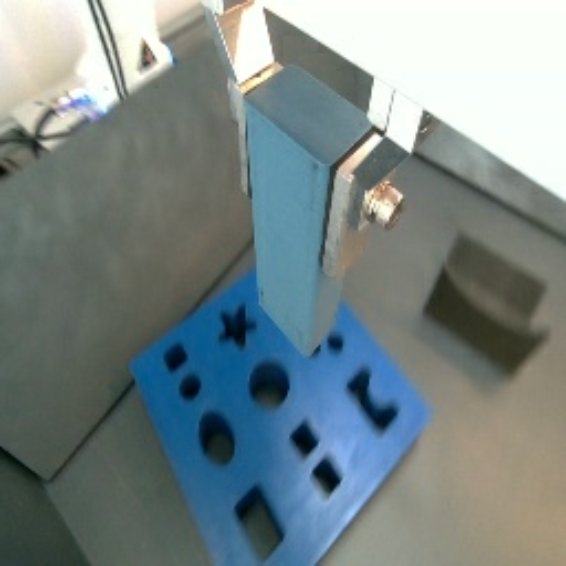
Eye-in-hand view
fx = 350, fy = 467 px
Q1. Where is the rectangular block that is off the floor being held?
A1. It is held between the gripper's fingers.

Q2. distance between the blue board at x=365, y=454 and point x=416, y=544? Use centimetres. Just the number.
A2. 8.8

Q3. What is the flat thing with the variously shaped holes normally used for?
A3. Fitting matching shapes into holes

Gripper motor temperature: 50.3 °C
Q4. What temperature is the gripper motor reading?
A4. 50.3 °C

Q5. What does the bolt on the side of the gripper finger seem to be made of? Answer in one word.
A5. Metal

